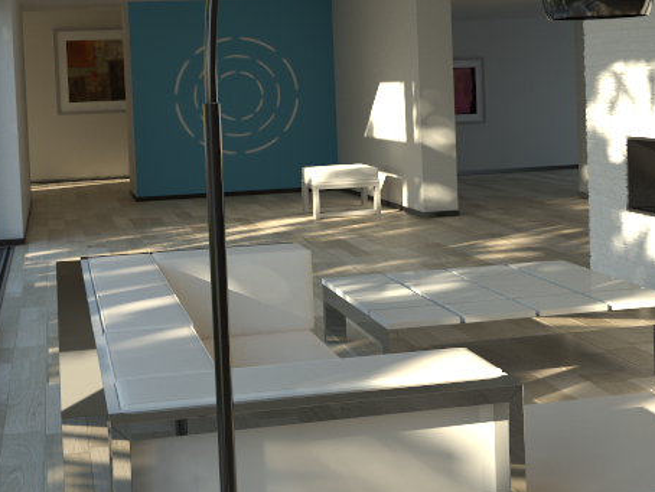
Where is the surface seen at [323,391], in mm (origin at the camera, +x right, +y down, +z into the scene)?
(-6, 276, 2471)

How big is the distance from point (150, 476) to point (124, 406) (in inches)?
5.4

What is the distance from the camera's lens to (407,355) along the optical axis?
2.70 metres

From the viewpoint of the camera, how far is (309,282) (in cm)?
449

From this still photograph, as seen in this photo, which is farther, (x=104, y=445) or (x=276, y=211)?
(x=276, y=211)

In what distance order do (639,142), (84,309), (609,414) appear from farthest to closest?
(639,142) > (84,309) > (609,414)

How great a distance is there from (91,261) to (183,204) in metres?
9.33

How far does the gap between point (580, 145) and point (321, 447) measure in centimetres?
1048

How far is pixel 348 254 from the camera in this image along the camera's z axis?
9.17 meters

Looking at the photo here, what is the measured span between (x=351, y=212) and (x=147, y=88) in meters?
3.53

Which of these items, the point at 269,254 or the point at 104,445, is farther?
the point at 269,254

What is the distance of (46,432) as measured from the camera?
476 cm

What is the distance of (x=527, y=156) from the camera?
16.2 m

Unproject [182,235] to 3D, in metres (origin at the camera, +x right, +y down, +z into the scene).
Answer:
(-1.21, -0.09, 10.78)

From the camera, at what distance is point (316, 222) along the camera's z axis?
37.2 feet

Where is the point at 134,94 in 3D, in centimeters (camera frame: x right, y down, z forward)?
(-212, -167, 1406)

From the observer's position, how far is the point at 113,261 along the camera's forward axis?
4.38m

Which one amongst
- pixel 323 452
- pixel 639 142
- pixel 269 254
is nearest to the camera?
pixel 323 452

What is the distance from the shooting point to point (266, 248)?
4546 mm

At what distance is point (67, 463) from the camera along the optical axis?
2375 mm

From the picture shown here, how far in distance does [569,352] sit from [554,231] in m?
4.41

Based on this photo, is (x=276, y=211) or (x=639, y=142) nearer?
(x=639, y=142)

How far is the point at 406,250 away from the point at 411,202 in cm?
246
